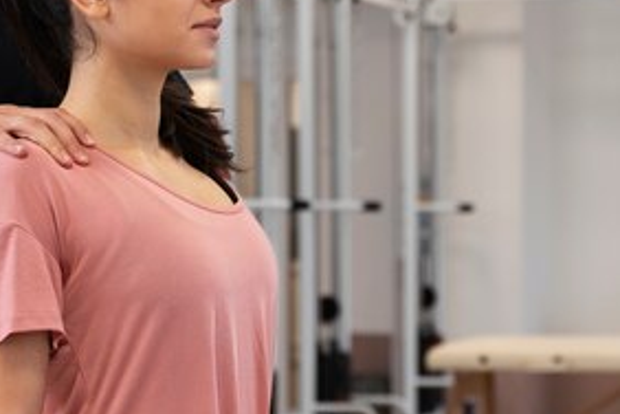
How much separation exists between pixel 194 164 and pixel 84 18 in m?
0.16

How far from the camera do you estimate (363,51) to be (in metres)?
8.62

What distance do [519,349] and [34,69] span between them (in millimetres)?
4961

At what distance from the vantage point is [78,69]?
1.41m

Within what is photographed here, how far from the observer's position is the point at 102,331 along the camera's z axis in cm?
130

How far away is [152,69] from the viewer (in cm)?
139

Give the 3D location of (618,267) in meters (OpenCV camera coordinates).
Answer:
(1.38, 0.27, 8.55)

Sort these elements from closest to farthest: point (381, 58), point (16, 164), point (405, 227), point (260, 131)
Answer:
point (16, 164), point (260, 131), point (405, 227), point (381, 58)

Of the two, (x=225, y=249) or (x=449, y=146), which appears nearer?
(x=225, y=249)

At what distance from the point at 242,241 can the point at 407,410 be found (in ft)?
19.2

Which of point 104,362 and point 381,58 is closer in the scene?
point 104,362

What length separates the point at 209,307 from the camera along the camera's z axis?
131cm

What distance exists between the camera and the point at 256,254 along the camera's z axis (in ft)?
4.57

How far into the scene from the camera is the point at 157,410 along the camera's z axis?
1305 mm

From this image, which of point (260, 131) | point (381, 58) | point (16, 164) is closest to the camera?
point (16, 164)

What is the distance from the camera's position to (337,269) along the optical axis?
6.82 meters

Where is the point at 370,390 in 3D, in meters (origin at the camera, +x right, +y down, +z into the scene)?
(0.26, 0.79, 8.24)

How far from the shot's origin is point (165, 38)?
53.4 inches

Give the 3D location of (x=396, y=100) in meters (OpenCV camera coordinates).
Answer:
(0.39, -0.47, 8.50)

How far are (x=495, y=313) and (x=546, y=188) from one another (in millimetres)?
691

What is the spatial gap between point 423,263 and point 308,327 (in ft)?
5.24

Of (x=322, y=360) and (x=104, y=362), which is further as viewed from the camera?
(x=322, y=360)

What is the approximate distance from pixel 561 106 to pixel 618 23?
454 millimetres
